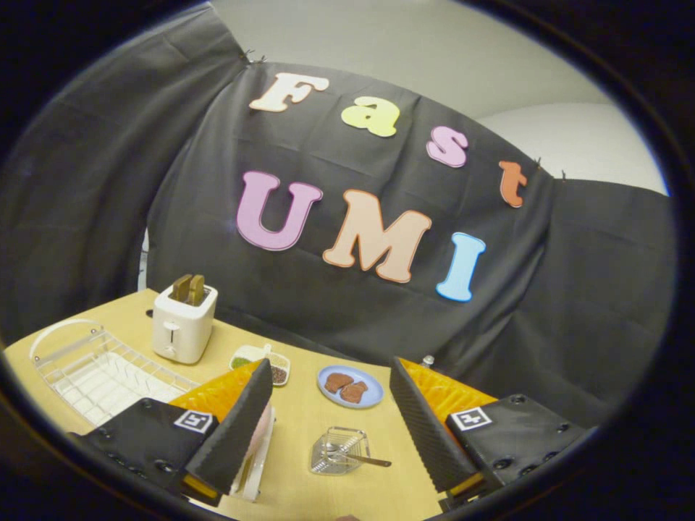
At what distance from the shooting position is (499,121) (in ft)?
5.231

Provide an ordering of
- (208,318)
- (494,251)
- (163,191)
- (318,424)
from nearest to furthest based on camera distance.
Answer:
(318,424) → (208,318) → (163,191) → (494,251)

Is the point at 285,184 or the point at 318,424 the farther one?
the point at 285,184

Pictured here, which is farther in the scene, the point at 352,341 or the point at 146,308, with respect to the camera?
the point at 352,341

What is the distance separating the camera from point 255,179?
0.783 m

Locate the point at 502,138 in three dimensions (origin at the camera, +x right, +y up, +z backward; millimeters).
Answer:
(817, 737, -872)

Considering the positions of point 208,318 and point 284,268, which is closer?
point 208,318

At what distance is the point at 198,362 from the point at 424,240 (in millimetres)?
879

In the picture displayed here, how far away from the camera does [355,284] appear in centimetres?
85.4

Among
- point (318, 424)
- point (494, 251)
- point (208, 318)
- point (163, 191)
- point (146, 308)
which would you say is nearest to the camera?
point (318, 424)

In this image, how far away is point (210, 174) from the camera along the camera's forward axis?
751 millimetres

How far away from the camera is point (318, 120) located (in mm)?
785

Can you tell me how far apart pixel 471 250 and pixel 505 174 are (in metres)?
0.505

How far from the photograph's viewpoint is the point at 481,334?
93.0 cm

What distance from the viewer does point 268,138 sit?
771 millimetres

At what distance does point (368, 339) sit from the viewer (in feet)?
2.869

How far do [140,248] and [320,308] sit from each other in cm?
82.1

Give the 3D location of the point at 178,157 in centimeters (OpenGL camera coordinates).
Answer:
(-69.7, 51.2, -71.2)

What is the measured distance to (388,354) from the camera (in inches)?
34.53

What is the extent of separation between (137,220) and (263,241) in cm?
56.8

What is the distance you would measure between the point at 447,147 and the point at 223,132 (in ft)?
3.089

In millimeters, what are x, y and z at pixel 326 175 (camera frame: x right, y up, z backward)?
(-74, 356, -811)

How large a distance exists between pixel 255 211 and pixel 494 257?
100.0 cm
